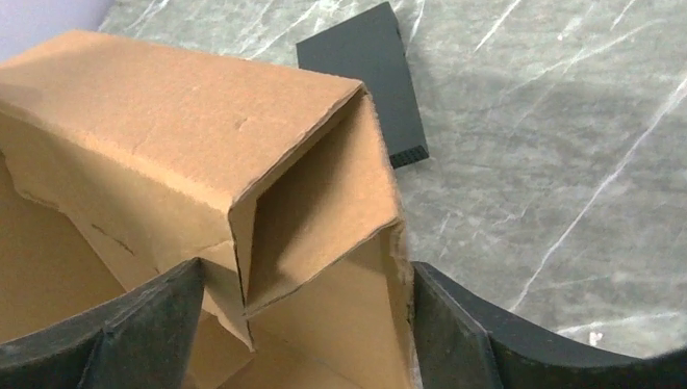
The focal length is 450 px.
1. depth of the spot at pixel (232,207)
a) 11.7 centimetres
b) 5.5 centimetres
a
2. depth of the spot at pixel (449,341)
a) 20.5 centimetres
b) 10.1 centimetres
b
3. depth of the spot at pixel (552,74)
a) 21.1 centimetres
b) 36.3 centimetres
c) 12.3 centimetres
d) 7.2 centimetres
b
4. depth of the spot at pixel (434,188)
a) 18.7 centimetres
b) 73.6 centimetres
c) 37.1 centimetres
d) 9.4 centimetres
c
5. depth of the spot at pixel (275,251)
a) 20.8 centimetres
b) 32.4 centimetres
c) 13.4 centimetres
c
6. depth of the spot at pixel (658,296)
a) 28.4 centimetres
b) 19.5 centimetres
a
